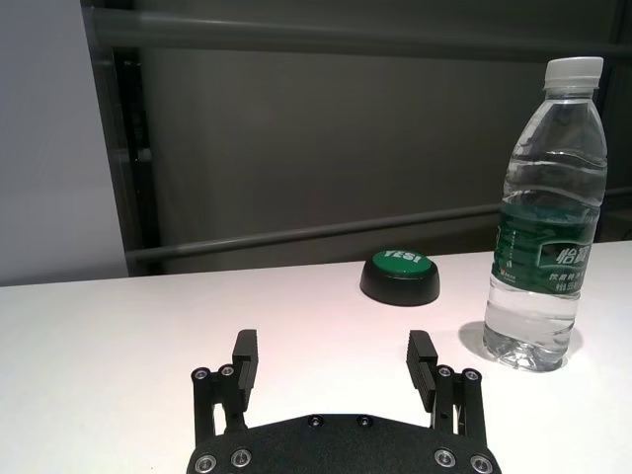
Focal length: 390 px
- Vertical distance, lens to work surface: 19.4 centimetres.
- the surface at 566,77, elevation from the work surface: 21.2 centimetres.
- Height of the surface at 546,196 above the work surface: 13.6 centimetres.
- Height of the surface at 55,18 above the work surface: 27.5 centimetres.
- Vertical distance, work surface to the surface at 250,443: 11.1 centimetres.
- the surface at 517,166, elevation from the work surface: 15.3 centimetres.
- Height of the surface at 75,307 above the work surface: 0.0 centimetres.
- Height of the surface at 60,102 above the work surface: 19.7 centimetres.
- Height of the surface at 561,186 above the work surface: 14.3 centimetres.
